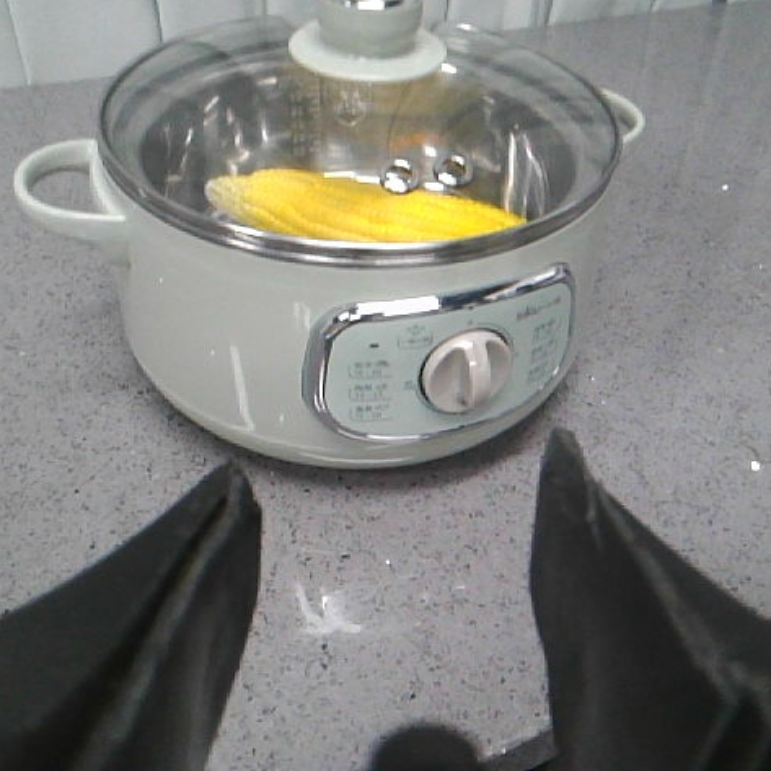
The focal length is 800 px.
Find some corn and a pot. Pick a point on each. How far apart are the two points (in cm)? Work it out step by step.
Corn: pixel (290, 201), depth ≈ 40.7 cm
Pot: pixel (317, 351), depth ≈ 30.8 cm
Offset across the image ≈ 7.9 cm
Depth offset = 40.7 − 30.8 = 9.9 cm
Distance = √(offset across the image² + depth offset²) = √(7.9² + 9.9²) = 12.7 cm
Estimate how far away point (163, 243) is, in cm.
31.2
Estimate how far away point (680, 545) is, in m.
0.364
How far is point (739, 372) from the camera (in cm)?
45.6
